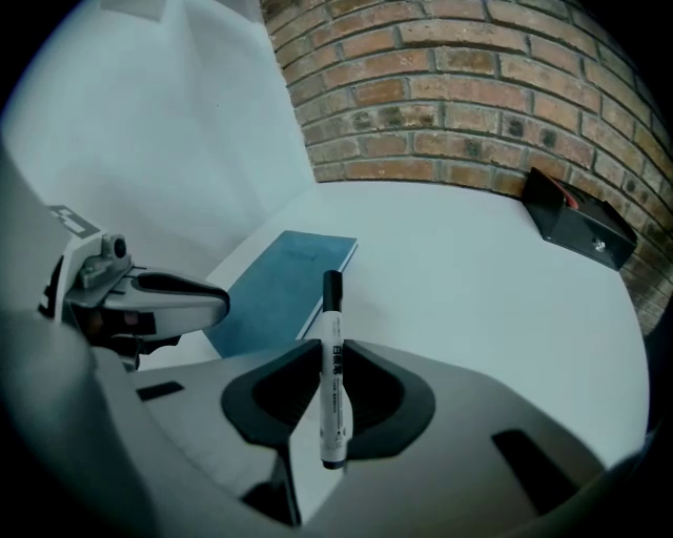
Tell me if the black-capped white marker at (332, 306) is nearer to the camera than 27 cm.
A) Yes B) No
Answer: A) Yes
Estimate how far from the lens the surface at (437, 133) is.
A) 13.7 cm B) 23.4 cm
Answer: B) 23.4 cm
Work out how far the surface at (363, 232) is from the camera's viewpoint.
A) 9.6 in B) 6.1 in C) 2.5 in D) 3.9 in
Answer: A) 9.6 in
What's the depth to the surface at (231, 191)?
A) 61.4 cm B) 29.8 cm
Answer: B) 29.8 cm
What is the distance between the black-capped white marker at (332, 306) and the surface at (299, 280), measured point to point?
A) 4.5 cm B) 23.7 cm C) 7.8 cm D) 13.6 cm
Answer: C) 7.8 cm
